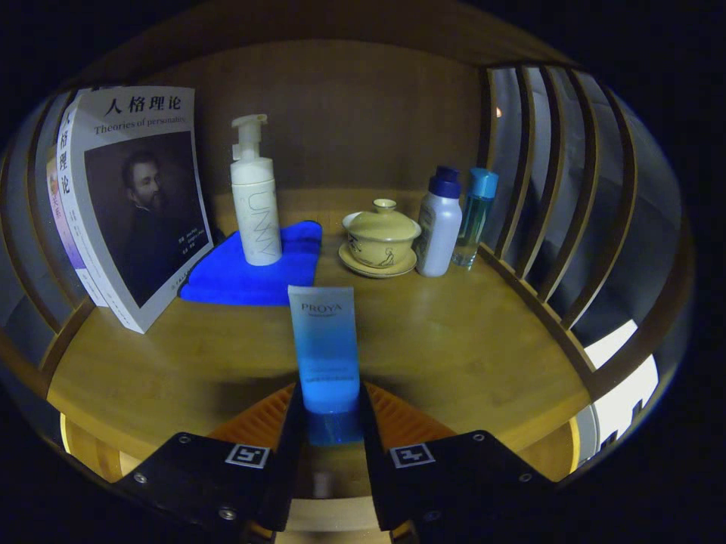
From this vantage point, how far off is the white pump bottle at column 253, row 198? about 7.7 inches
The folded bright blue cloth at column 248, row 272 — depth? about 8.6 inches
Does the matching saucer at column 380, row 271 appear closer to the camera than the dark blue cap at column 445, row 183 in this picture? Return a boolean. false
